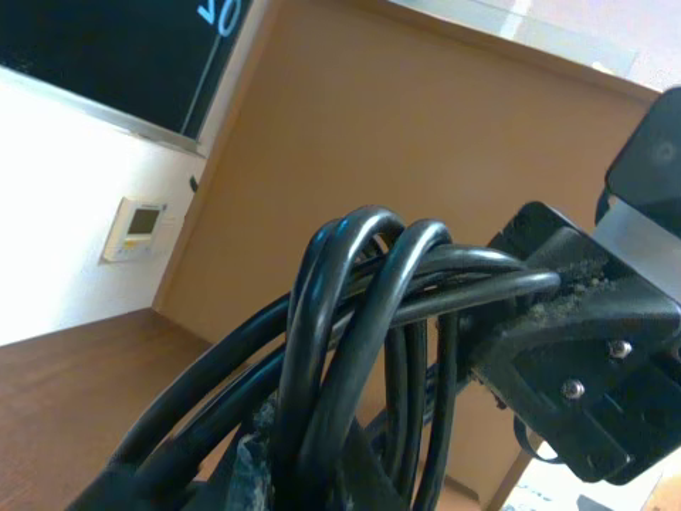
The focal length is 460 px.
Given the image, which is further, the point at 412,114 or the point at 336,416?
the point at 412,114

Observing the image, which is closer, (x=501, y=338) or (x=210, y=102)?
(x=501, y=338)

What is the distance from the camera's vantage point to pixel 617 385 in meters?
0.174

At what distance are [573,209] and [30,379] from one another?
930 mm

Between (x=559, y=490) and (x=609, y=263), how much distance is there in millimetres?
2430

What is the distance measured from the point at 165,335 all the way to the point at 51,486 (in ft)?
1.560

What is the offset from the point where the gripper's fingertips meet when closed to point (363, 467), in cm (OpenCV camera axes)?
(1.1, -0.4, -3.0)

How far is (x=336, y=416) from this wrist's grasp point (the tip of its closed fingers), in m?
0.026

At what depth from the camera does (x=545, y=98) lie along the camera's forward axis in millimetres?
848

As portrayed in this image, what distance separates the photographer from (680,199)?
6.66 inches

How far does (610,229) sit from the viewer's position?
196 millimetres

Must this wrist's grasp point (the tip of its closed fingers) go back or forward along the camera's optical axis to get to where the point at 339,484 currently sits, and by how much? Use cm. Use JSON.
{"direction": "back", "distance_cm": 3.5}

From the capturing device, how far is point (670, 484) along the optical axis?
7.216ft

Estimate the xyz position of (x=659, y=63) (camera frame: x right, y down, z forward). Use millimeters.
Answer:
(1396, -845, 2103)

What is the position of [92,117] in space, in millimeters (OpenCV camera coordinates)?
(-380, -213, 681)

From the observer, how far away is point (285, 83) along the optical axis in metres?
0.967

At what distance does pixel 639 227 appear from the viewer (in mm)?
186

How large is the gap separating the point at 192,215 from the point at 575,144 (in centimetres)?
78.3

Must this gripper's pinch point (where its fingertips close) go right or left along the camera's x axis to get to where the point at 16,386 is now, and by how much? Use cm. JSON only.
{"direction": "left", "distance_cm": 44.1}

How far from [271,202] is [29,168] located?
19.02 inches

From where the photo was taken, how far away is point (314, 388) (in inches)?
2.92

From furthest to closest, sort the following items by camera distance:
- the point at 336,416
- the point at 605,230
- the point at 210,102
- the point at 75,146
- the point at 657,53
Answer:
the point at 657,53 → the point at 210,102 → the point at 75,146 → the point at 605,230 → the point at 336,416

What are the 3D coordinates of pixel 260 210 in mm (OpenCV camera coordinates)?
(-175, -97, 993)

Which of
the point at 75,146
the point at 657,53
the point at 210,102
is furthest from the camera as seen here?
the point at 657,53

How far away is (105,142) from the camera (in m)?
0.696

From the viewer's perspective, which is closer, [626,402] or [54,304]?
[626,402]

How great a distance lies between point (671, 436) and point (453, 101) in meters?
0.806
